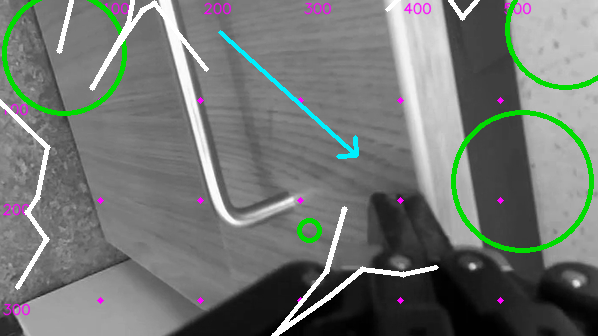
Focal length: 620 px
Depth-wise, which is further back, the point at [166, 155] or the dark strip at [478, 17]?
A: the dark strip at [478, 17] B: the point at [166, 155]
B
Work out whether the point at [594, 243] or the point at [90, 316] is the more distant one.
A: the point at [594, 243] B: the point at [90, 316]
B
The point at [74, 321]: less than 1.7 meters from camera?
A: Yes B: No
A
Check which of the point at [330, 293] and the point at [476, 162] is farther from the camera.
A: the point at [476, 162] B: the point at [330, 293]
A
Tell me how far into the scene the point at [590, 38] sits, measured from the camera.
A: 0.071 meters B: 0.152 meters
B
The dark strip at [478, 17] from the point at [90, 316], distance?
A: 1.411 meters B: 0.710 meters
B
